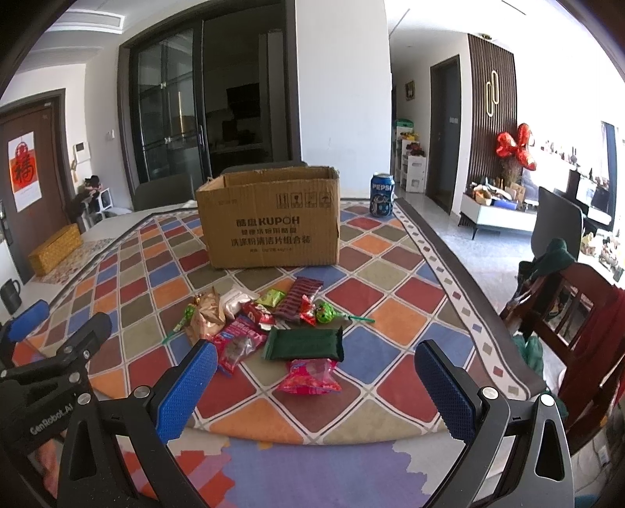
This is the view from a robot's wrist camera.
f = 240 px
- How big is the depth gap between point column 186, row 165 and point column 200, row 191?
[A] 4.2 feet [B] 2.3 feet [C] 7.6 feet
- A
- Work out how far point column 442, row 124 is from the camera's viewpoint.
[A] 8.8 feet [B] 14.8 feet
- A
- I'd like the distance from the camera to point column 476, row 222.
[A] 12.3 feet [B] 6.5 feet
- B
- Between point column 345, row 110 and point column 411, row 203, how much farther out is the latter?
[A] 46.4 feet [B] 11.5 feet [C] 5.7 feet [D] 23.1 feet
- C
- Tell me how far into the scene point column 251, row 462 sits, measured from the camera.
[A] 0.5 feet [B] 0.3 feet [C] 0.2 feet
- A
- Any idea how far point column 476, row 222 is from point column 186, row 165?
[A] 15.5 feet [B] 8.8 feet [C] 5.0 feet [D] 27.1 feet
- B
